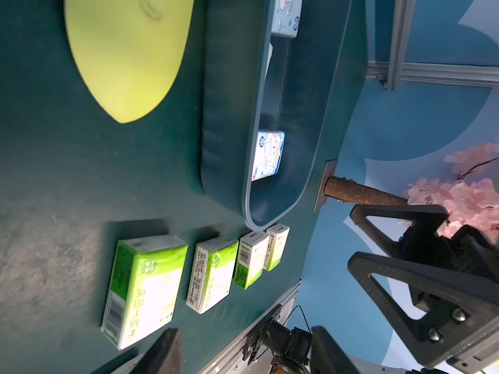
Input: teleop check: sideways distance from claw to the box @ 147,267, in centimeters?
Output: Roughly 7.4 centimeters to the left.
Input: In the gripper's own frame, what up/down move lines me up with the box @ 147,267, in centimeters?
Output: The gripper should go 3.3 centimeters down.
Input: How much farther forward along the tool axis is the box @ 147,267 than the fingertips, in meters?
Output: Approx. 0.068 meters.
